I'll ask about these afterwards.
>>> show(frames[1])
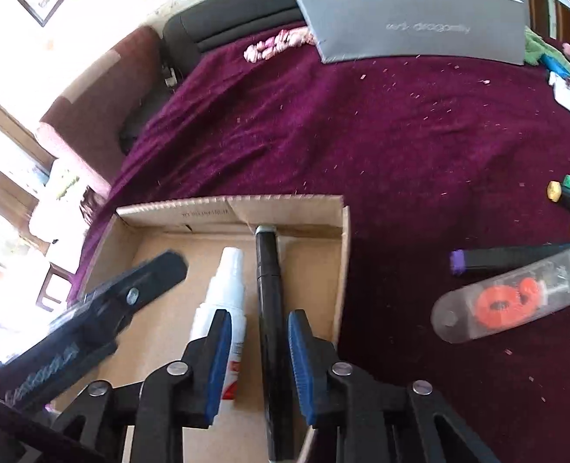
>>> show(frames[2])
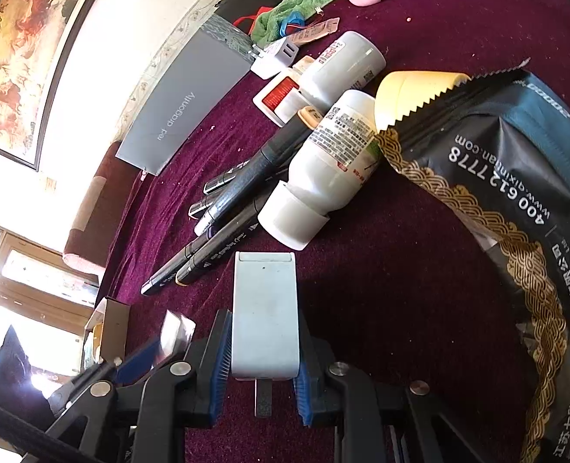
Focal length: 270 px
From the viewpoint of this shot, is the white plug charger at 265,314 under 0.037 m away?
No
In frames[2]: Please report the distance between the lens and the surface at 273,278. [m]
Approx. 0.097 m
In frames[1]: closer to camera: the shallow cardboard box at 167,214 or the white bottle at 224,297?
The white bottle
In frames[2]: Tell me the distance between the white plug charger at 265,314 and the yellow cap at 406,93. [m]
Approx. 0.093 m
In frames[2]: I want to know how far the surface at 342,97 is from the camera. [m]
Approx. 0.111 m
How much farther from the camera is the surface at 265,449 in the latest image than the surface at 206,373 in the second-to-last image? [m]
0.026 m
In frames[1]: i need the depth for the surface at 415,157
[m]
Approx. 0.177 m
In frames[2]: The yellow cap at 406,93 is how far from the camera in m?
Approx. 0.079 m
